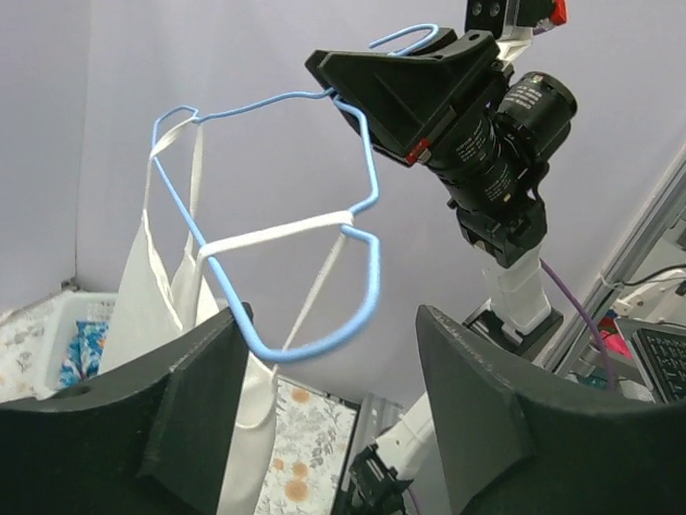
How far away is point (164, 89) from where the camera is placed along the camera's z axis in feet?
2.657

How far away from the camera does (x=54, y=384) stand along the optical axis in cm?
64.5

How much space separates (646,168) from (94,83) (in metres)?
1.008

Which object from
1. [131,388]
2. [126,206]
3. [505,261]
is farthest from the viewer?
[126,206]

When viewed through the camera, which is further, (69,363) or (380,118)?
(69,363)

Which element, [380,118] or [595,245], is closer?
[380,118]

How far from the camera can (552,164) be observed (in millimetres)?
706

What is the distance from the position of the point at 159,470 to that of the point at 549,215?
2.542 ft

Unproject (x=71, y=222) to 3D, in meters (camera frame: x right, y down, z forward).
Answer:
(-0.609, -0.078, 0.940)

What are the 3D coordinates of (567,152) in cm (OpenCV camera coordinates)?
(36.7, -17.0, 69.7)

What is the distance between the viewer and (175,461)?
8.3cm

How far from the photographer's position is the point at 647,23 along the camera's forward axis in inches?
24.33

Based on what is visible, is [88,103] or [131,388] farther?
[88,103]

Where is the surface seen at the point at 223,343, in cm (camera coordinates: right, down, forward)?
(-3.3, 2.4, 11.7)

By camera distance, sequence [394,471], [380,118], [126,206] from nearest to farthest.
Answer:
[380,118] < [394,471] < [126,206]

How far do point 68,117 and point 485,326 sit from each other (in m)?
0.862

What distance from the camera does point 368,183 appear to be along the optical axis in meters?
0.792

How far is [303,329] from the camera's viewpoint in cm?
92.7

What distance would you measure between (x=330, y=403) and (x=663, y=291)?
110.6 centimetres

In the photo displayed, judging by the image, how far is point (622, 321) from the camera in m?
0.686

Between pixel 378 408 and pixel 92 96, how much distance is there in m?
0.882

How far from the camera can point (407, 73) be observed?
278mm

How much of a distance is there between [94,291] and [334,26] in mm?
812
